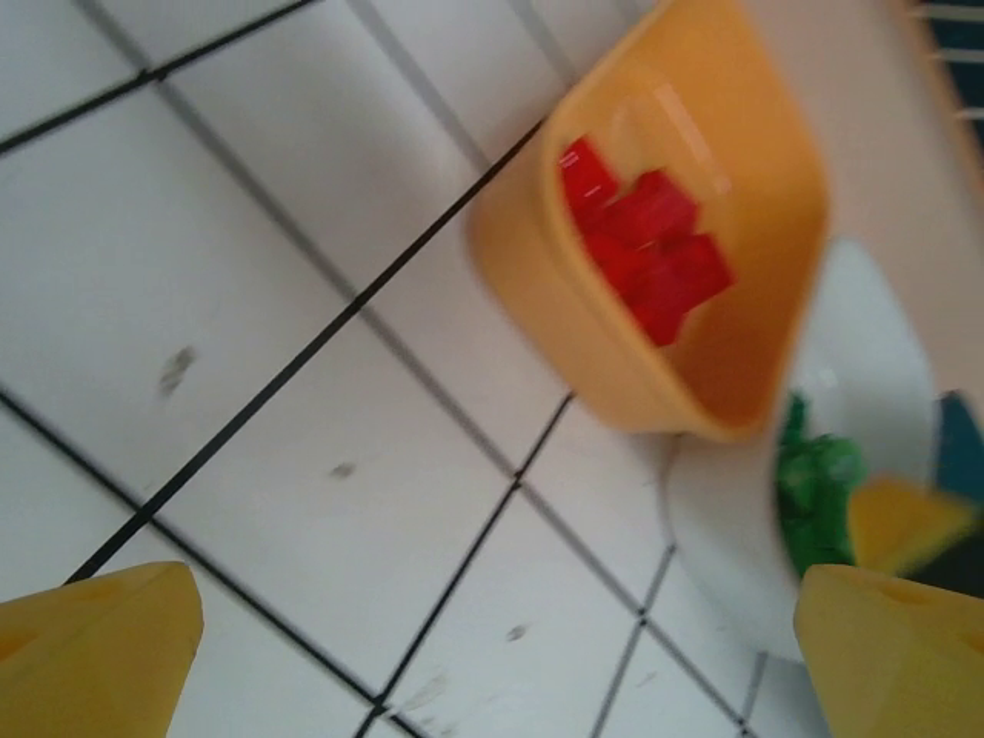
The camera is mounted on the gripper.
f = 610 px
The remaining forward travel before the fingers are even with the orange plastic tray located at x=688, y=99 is 34 cm.
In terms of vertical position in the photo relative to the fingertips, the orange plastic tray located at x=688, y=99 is further up.
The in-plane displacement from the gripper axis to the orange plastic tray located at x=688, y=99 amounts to 12 cm to the right and 6 cm up.
